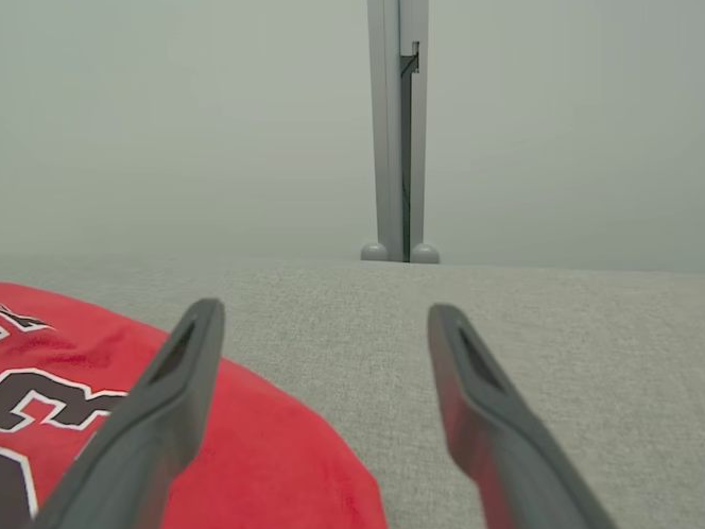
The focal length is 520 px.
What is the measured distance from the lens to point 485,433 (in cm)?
7.7

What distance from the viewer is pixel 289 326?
1.116 ft

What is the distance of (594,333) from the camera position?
0.322m

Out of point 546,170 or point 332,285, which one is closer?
point 332,285

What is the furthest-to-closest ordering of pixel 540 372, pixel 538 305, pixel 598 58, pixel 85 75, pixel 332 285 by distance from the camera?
pixel 85 75
pixel 598 58
pixel 332 285
pixel 538 305
pixel 540 372

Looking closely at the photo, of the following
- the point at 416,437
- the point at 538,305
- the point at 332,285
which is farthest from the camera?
the point at 332,285

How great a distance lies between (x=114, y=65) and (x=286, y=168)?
266 mm

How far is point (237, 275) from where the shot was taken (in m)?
0.422

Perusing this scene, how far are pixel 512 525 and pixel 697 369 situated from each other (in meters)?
0.277

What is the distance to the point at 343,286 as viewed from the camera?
1.293ft

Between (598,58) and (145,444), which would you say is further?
(598,58)

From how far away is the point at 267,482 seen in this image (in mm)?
205

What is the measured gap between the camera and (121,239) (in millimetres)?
823

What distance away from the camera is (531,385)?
0.279 meters

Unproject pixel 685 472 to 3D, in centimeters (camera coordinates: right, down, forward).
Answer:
(14.5, 9.1, 22.5)

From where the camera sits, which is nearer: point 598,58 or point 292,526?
point 292,526

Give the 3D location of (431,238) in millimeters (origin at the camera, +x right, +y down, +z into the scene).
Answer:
(106, -36, 714)

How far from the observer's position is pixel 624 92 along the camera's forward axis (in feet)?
1.915

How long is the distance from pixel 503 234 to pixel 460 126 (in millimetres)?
152

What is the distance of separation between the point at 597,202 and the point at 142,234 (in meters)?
0.650

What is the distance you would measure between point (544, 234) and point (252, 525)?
1.902 feet

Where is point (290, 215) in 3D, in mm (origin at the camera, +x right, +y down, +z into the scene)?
(-89, -70, 739)

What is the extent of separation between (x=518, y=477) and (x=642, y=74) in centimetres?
62.2
